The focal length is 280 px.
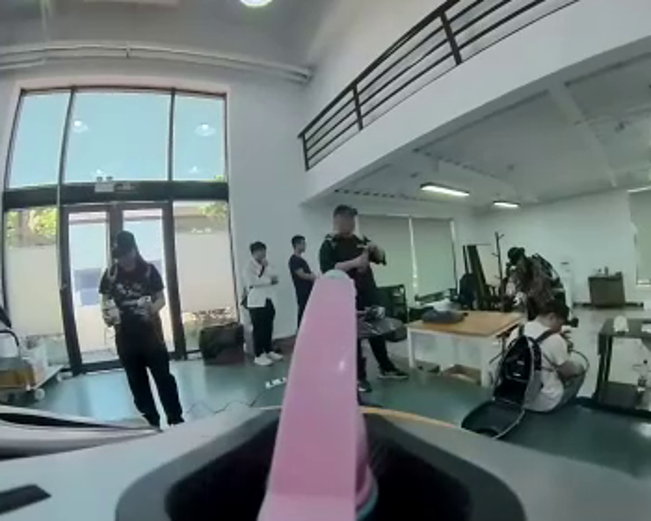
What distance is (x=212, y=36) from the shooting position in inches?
147.54

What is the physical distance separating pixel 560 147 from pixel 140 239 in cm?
589.0

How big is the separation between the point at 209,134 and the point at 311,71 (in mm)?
2087

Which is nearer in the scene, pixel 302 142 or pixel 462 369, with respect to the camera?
pixel 462 369

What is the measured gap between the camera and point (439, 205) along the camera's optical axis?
6.276m

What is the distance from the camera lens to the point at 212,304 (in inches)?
160.77

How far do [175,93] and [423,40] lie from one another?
3817 millimetres

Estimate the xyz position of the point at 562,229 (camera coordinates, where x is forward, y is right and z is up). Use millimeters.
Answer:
(4977, 5113, 724)

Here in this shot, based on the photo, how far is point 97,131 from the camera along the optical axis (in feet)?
11.158

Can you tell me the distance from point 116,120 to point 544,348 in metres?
5.821

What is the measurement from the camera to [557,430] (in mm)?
1272

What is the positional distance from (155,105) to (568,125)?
564.9cm

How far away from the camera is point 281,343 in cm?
424.9

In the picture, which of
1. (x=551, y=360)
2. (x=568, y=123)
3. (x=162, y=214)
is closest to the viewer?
(x=551, y=360)

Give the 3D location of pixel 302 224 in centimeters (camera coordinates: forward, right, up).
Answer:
(464.4, -38.8, 60.7)

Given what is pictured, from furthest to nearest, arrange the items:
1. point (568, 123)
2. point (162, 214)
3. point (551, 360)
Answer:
point (162, 214)
point (568, 123)
point (551, 360)

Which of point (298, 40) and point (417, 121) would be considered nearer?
point (417, 121)

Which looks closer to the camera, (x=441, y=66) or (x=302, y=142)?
(x=441, y=66)

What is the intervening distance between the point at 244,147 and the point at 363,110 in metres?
1.988

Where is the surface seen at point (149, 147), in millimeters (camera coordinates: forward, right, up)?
(3767, -2681, 1746)

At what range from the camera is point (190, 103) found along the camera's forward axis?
408.1 centimetres

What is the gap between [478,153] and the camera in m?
3.345

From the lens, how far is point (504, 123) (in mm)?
2506
